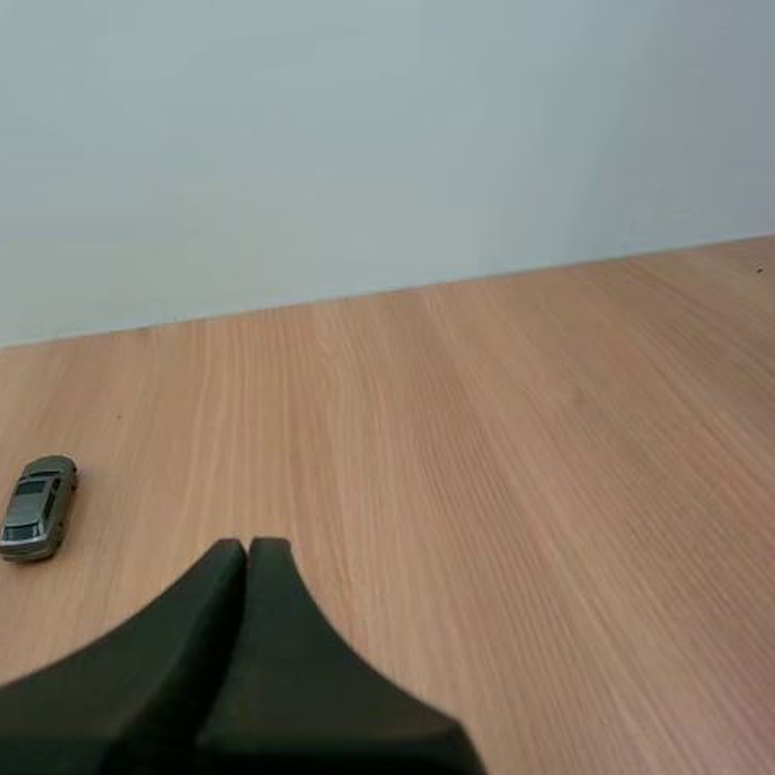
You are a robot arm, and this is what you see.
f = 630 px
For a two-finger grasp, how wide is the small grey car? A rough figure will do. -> 27 mm
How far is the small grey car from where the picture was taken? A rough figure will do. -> 289 mm
